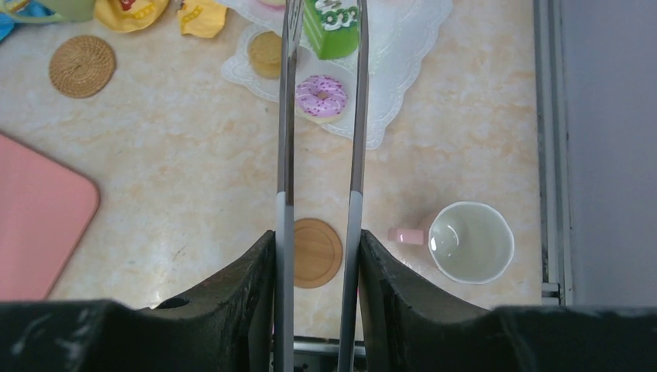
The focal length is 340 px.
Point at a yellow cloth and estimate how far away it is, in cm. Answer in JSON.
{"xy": [201, 23], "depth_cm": 48.6}
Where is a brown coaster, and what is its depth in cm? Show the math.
Position in the image: (83, 62)
Edges: (60, 92), (103, 41)
Apparent span = sqrt((103 - 60)^2 + (92 - 41)^2) = 67 px
Real span ≈ 9.9 cm
Depth = focal length * real span / apparent span = 340 * 9.9 / 67 = 50.2 cm
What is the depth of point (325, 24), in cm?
29.6
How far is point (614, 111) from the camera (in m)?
0.404
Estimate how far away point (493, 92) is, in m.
0.466
